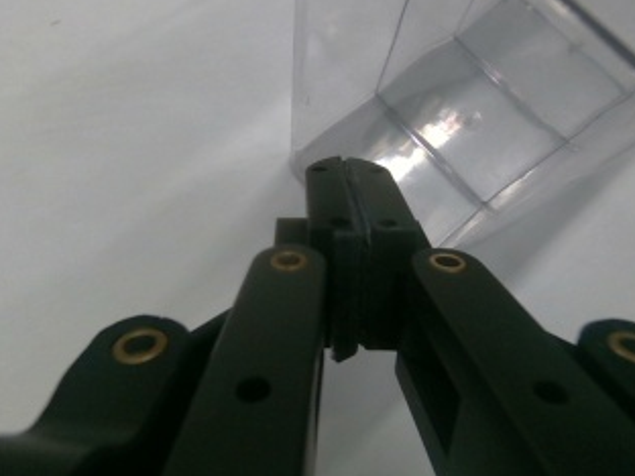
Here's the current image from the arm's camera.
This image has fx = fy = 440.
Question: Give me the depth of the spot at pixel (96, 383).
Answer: About 5.7 cm

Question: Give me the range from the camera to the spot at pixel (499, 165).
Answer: About 15.3 cm

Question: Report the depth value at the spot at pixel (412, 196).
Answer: About 14.7 cm

